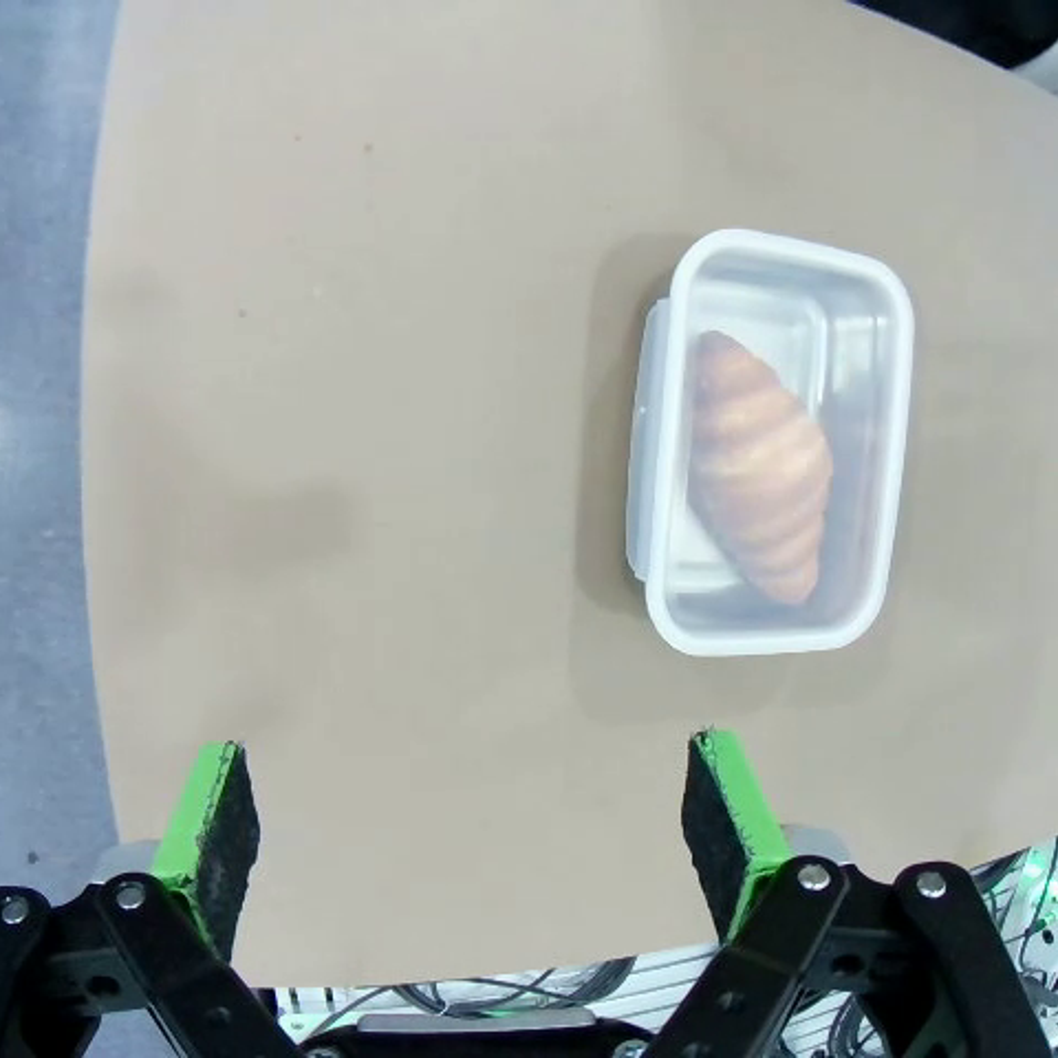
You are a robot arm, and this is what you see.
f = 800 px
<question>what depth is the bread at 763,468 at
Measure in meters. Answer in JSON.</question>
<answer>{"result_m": 0.415}</answer>
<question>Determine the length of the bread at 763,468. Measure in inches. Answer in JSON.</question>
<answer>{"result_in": 4.9}</answer>
